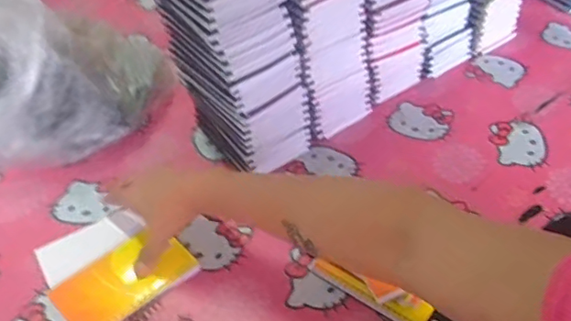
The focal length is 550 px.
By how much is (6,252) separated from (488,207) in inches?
21.71

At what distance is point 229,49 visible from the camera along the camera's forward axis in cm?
56.9

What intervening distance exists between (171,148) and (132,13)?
341 mm

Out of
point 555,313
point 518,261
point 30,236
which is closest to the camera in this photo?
point 555,313

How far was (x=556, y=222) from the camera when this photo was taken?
2.021ft

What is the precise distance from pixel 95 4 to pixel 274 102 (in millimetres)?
547

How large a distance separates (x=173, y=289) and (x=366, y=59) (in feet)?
1.182

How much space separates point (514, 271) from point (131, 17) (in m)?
0.822

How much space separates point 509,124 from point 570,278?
482 mm

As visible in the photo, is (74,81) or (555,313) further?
(74,81)

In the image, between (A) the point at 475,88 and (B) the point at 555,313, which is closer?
(B) the point at 555,313

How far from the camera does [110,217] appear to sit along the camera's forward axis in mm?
678

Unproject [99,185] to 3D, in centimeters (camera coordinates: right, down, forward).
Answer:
(-22.6, 3.2, 71.6)

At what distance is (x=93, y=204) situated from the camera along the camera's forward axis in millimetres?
692

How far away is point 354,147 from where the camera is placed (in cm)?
72.8

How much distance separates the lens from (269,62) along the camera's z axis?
60.8 centimetres

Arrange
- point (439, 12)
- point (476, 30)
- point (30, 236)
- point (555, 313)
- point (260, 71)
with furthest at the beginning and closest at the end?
point (476, 30) > point (439, 12) > point (30, 236) > point (260, 71) > point (555, 313)

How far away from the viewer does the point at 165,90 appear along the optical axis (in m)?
0.819

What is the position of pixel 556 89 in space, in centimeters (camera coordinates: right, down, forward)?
(40.0, -10.6, 78.1)

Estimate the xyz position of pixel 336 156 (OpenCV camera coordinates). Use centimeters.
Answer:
(6.7, -0.5, 71.6)

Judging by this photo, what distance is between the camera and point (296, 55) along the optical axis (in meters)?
0.629

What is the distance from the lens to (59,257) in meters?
0.643

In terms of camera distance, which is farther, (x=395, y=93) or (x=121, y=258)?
(x=395, y=93)
